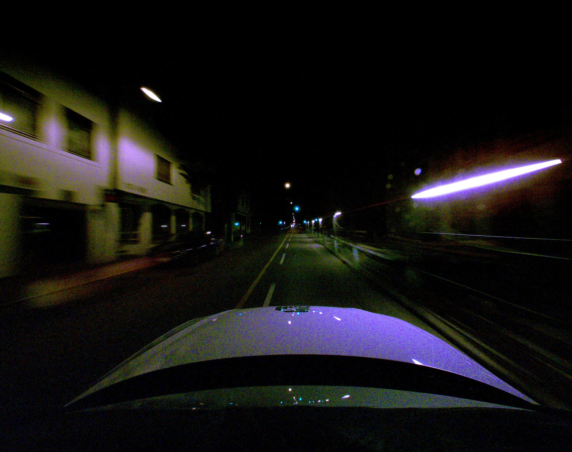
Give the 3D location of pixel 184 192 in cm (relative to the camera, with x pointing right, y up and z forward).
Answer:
(-749, 228, 1523)

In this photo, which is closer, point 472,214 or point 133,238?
point 133,238

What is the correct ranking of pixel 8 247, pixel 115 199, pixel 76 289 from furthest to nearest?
pixel 115 199 → pixel 8 247 → pixel 76 289

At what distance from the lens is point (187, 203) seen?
15.5 meters

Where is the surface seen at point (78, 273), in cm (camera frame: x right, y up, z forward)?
(-705, -161, 712)

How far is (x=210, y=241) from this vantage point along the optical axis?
10770 mm

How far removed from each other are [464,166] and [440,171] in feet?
12.1

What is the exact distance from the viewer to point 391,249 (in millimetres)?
8662

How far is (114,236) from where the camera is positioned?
9.87 m

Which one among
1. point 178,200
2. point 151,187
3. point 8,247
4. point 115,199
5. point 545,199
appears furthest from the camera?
point 545,199

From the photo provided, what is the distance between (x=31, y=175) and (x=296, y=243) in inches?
578

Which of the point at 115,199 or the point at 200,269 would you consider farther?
the point at 115,199

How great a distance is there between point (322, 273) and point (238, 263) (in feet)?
12.5

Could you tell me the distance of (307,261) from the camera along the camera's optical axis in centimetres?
907

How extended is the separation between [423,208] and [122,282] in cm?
2249

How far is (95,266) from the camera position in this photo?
8.31m

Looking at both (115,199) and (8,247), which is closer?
(8,247)

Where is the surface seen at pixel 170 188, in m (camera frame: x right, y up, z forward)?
(-7.53, 2.25, 13.51)

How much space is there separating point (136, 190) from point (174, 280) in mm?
6735

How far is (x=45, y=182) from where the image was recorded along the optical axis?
7020mm

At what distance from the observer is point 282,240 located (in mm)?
22615

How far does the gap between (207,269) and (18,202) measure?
575cm

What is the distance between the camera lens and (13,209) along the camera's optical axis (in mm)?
6286
